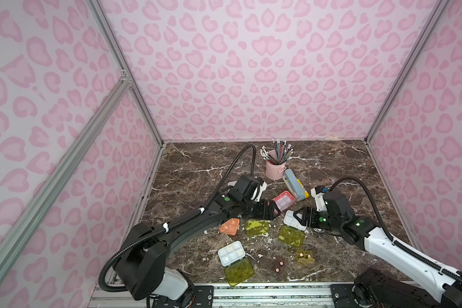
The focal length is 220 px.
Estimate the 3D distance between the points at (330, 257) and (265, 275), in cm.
25.6
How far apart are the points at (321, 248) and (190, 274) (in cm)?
50.6
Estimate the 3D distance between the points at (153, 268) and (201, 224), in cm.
13.6
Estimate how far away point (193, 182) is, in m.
1.06
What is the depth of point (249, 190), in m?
0.66
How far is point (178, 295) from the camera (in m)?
0.62
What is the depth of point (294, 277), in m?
0.80
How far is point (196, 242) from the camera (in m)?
0.88
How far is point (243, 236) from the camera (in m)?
0.89
